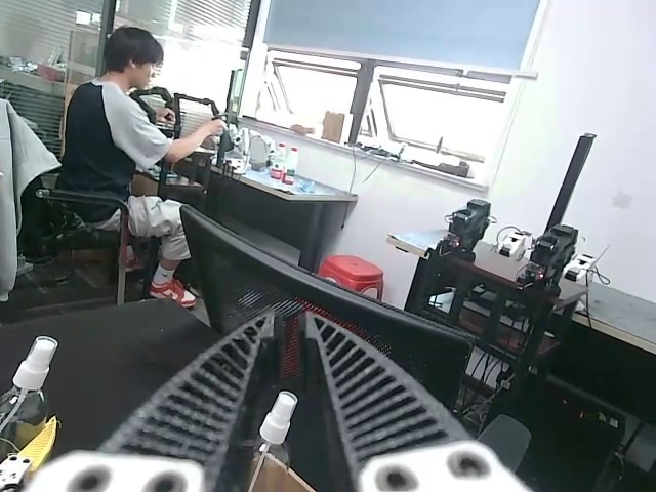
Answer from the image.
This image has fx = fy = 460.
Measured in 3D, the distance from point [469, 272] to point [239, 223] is one hundred fifty-five centimetres.
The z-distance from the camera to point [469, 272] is one hundred fourteen centimetres.
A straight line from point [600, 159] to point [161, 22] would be two hundred twenty-two centimetres long.
